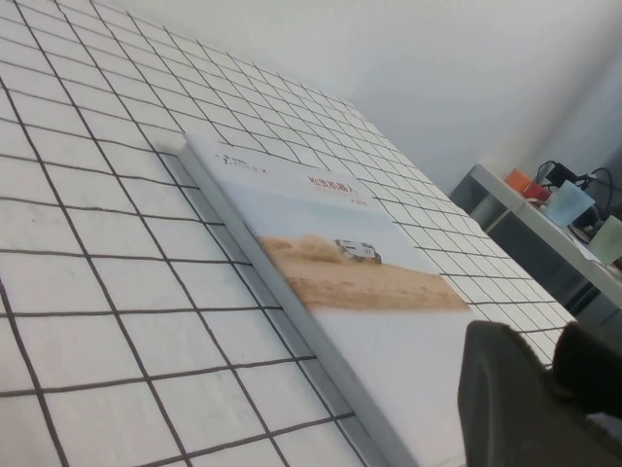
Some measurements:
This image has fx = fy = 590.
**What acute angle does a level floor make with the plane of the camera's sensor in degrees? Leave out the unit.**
67

